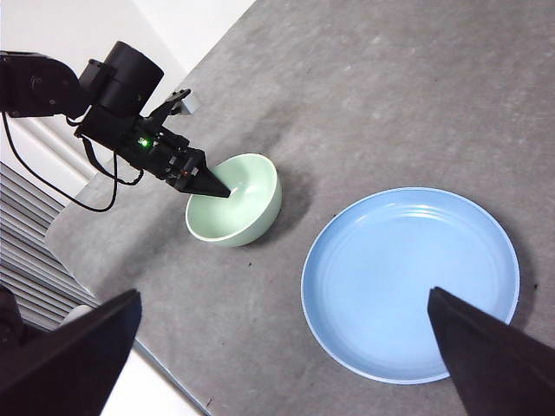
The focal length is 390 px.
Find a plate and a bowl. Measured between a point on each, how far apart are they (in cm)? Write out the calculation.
Plate: at (412, 282), depth ≈ 37.9 cm
Bowl: at (238, 204), depth ≈ 54.5 cm
Gap in the image plane ≈ 20.4 cm
Depth gap = 54.5 - 37.9 = 16.6 cm
Total distance = √(gap in the image plane² + depth gap²) = √(20.4² + 16.6²) = 26.3 cm
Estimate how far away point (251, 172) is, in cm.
54.1
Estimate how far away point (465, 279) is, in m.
0.360
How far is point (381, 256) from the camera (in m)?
0.408
